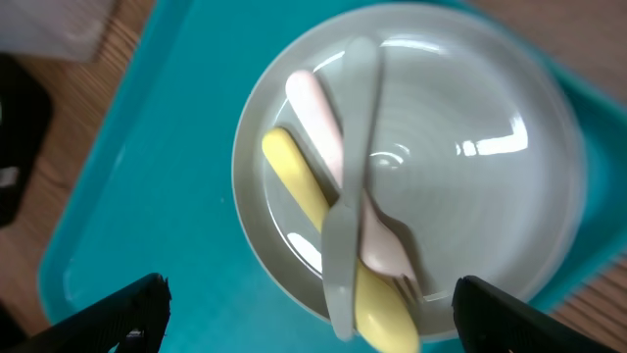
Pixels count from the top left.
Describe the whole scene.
A round grey dish sits on a teal tray, which rests on a brown wooden surface. Three utensils in grey, pale pink and yellow lie across the dish. Dark gripper fingers show at the bottom corners, and there is a blurry black object at the left edge.
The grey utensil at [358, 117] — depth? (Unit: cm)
The camera is 18.9 cm from the grey utensil at [358, 117].
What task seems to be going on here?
Moving utensils to or from a dish
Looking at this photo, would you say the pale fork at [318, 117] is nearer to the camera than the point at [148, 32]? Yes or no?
Yes
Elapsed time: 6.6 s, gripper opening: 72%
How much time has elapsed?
The elapsed time is 6.6 seconds.
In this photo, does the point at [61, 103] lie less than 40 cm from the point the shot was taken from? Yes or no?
Yes
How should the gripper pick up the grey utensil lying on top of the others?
Pinch it gently across its narrow handle
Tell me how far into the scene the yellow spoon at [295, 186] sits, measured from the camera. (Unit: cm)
About 19.9 cm from the camera.
